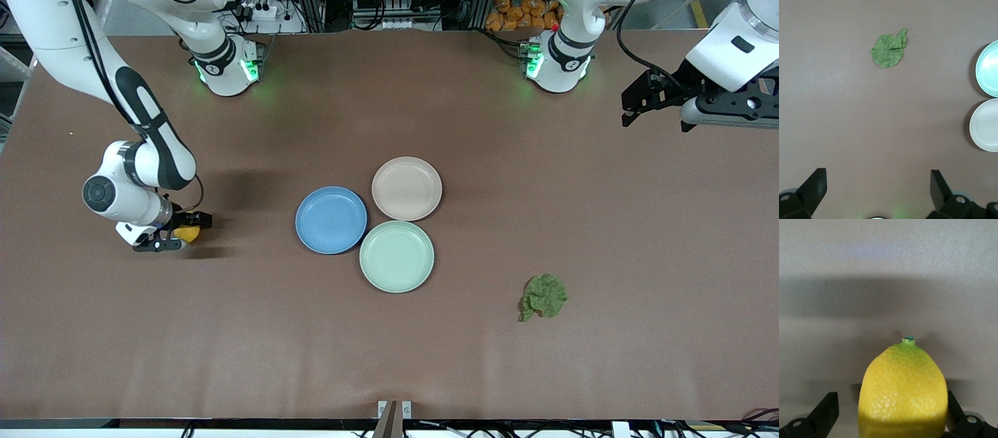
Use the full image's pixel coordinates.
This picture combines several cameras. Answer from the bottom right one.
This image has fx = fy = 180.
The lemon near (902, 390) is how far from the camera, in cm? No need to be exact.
approx. 10 centimeters

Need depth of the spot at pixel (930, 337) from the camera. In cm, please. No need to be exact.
approx. 14 centimeters

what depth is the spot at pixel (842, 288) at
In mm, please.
approx. 137 millimeters

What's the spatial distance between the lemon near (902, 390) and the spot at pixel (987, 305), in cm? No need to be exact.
approx. 9 centimeters

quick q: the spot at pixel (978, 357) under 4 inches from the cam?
nope

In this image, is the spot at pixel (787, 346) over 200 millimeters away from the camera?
nope

